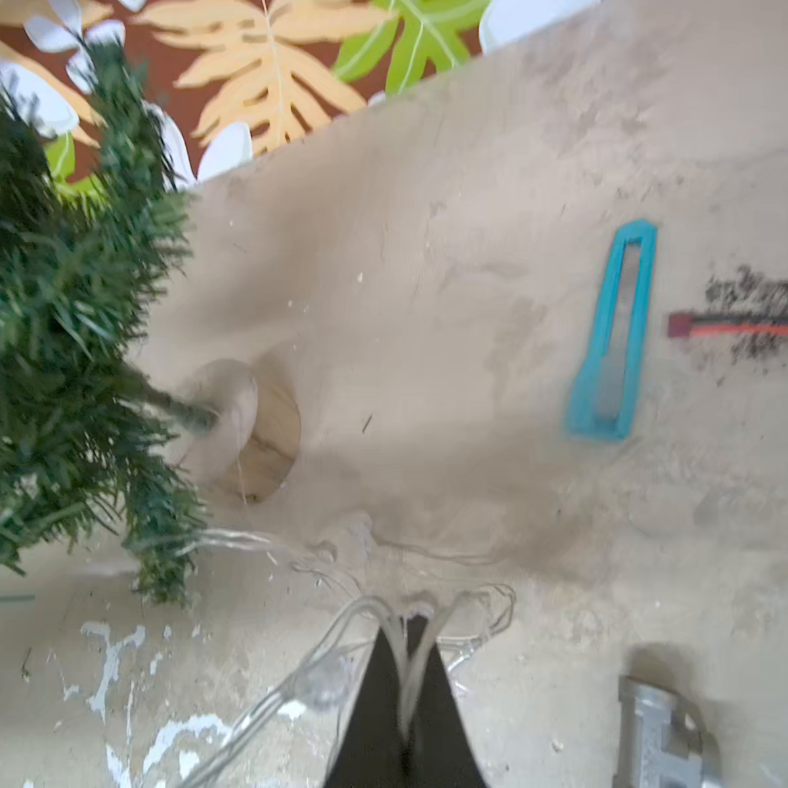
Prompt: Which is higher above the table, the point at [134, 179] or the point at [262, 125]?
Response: the point at [134, 179]

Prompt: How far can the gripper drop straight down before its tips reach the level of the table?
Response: about 0.162 meters

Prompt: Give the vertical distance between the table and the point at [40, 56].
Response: about 0.164 meters

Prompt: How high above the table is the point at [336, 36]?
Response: about 0.060 meters

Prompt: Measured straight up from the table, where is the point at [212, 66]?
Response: about 0.087 meters

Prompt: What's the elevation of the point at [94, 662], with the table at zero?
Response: about 0.000 meters

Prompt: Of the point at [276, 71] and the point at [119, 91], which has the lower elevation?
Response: the point at [276, 71]

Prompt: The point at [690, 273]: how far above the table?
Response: about 0.000 meters

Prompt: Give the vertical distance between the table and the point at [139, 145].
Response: about 0.196 meters

